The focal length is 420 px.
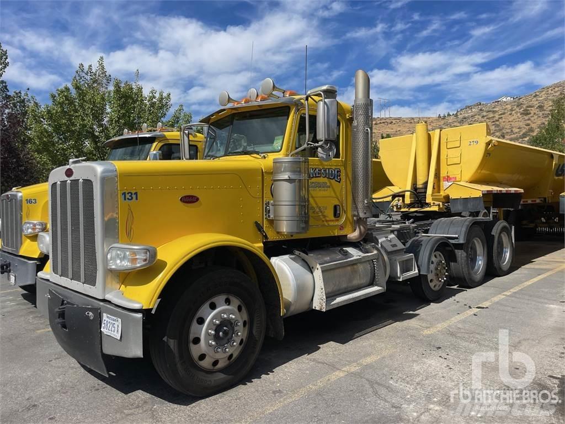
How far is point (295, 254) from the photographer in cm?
466

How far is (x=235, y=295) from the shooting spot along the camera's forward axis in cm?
372

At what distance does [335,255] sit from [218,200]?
171cm

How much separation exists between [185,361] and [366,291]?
248 cm

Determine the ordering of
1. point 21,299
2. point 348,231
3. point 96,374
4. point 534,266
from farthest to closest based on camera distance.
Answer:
point 534,266, point 21,299, point 348,231, point 96,374

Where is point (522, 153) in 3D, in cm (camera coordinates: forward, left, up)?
(950, -538, 131)

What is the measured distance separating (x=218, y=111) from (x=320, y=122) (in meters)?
1.40

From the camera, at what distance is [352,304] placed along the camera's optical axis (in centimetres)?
651

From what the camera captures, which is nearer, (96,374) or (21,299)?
(96,374)

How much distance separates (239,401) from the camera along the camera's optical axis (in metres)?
3.50

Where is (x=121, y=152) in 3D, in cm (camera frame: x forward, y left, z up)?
(830, 316, 117)

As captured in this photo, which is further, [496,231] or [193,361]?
[496,231]

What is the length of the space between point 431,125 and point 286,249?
171 ft

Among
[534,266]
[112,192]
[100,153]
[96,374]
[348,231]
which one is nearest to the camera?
[112,192]

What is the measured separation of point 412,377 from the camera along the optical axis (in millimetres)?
3881

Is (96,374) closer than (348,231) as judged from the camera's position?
Yes

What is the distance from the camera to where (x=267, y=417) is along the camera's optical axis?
3.24 meters

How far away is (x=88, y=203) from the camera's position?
11.4 ft

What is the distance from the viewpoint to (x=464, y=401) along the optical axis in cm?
344

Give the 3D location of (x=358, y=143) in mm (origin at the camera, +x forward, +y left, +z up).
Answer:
(5113, -916, 829)

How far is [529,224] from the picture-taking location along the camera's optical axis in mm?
14086

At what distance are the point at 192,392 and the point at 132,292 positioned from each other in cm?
98

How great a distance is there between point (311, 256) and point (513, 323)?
9.49 feet
